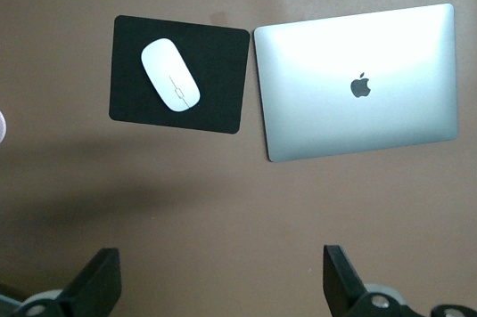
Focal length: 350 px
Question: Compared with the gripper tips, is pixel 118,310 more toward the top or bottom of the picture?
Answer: bottom

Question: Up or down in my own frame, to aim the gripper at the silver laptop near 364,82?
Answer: up

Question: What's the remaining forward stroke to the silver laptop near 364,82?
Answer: roughly 0.378 m

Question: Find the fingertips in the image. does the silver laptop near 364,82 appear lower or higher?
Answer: higher

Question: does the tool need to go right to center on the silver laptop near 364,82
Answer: yep

